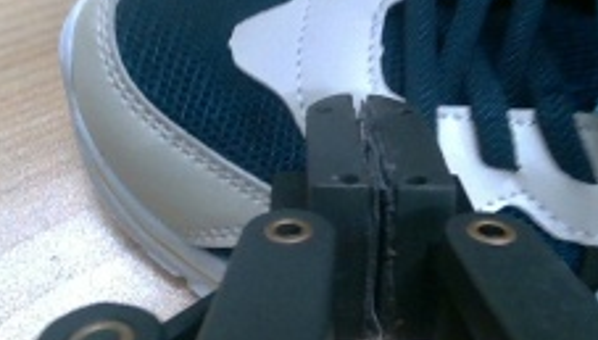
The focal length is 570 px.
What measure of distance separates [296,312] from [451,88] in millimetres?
67

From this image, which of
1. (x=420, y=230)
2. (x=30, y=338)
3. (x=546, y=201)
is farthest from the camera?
(x=30, y=338)

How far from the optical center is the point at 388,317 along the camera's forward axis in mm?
84

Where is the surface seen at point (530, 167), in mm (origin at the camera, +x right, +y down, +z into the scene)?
(44, -1, 106)

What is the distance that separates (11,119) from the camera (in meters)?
0.147

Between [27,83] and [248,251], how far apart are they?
4.31 inches

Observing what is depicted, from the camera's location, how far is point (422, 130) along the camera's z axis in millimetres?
95

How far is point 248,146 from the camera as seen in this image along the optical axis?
106mm

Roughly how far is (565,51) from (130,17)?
89 millimetres

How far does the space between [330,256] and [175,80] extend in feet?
0.213

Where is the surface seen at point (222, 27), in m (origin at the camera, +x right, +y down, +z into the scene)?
(-0.017, -0.032, 0.128)

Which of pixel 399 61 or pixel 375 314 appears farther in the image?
pixel 399 61

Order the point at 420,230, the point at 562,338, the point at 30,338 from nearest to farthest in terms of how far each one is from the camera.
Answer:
1. the point at 562,338
2. the point at 420,230
3. the point at 30,338

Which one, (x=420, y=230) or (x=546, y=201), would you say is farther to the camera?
(x=546, y=201)

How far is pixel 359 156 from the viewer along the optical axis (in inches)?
3.44

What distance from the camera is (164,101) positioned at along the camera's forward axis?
11.7 cm

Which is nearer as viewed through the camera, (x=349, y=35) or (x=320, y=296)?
(x=320, y=296)

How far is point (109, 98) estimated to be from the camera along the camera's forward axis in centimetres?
11.7

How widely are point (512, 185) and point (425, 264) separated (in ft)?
0.115

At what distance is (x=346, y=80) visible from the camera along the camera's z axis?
0.110 m

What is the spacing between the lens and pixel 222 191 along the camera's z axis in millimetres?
103

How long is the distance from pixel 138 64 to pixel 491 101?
7.1cm

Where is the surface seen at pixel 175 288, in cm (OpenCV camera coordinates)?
(-3.0, 2.9, 14.1)
